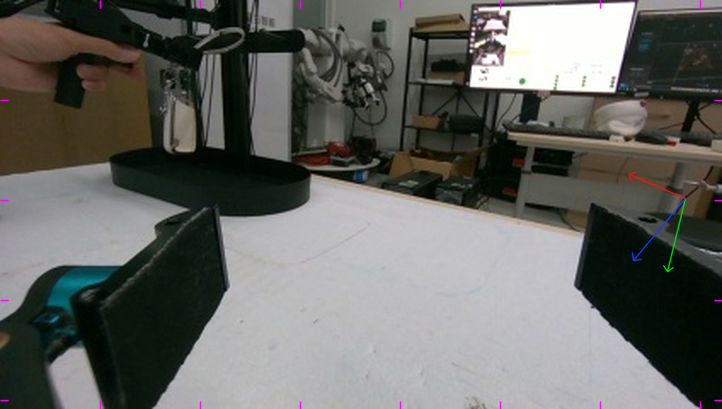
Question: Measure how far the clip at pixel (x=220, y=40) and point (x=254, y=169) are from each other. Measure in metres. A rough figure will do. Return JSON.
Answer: {"value_m": 0.2}

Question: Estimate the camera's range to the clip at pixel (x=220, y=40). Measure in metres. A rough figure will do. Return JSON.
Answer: {"value_m": 0.4}

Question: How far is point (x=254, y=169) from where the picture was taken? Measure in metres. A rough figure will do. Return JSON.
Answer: {"value_m": 0.5}

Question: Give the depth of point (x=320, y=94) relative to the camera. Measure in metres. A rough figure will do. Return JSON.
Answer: {"value_m": 3.0}

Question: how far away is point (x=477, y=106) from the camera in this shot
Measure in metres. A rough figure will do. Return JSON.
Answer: {"value_m": 3.1}

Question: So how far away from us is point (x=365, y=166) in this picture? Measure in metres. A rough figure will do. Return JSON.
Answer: {"value_m": 3.2}

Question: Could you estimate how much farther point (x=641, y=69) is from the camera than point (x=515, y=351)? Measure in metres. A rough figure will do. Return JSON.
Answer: {"value_m": 1.2}

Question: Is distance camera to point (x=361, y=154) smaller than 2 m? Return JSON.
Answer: {"value": false}

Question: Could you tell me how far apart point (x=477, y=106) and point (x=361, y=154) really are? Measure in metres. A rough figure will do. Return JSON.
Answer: {"value_m": 1.1}

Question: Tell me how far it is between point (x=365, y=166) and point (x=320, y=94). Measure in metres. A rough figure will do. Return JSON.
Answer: {"value_m": 0.7}

